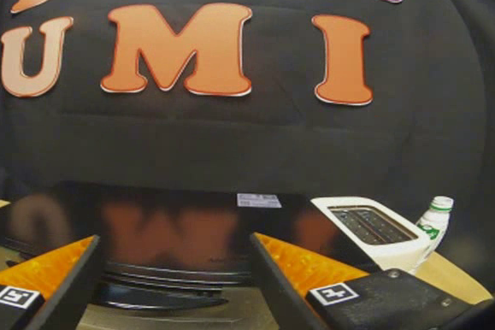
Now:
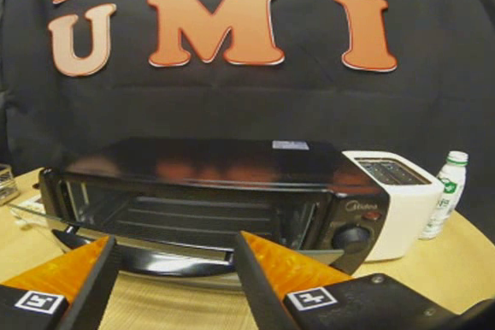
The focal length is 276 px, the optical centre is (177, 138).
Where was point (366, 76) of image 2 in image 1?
[338, 110]
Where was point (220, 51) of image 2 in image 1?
[180, 78]
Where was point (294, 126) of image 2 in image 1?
[255, 166]
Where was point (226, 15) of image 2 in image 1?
[192, 37]
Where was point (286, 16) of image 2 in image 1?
[259, 41]
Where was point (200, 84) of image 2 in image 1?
[155, 114]
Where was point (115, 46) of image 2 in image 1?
[67, 66]
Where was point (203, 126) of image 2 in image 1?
[154, 161]
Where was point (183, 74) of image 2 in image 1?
[137, 102]
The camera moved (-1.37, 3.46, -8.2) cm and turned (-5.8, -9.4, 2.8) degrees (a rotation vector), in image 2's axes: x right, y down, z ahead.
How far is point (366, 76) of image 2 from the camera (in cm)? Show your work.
Same point in image 1: (338, 110)
Lens distortion: too large to triangulate
Estimated depth ≈ 55.8 cm
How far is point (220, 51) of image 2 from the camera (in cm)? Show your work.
Same point in image 1: (180, 78)
Lens distortion: too large to triangulate
Estimated depth ≈ 68.1 cm
